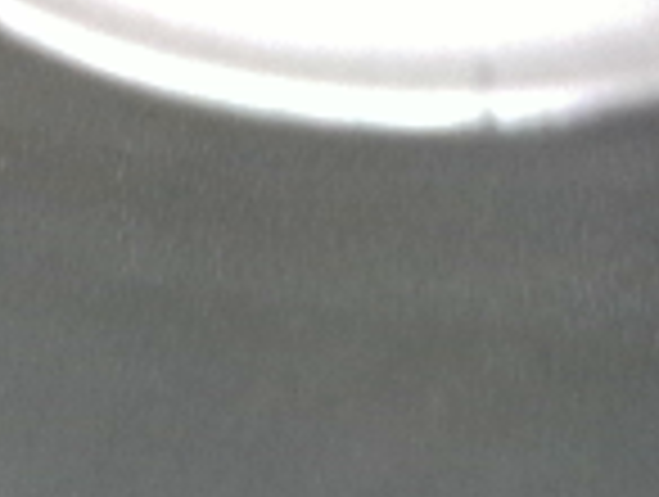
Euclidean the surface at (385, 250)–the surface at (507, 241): 2.8 centimeters
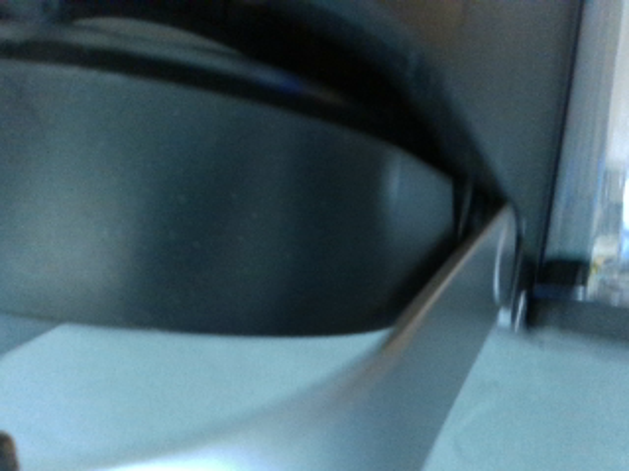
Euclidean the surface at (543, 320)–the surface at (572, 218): 3.7 centimeters
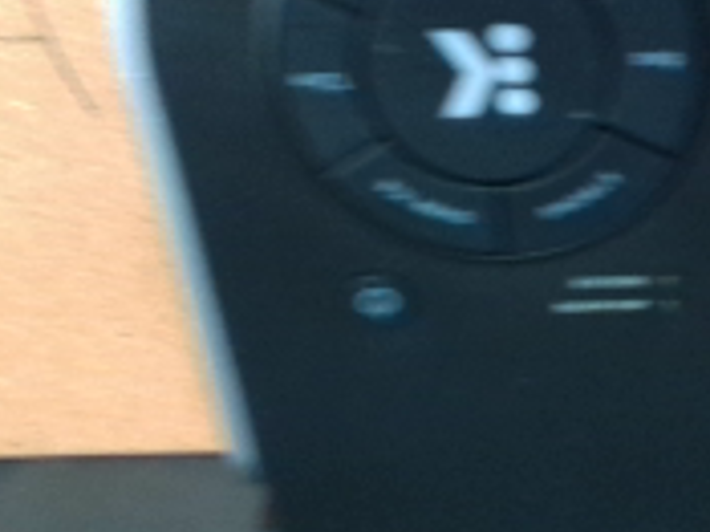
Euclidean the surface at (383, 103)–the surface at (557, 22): 3.0 centimeters
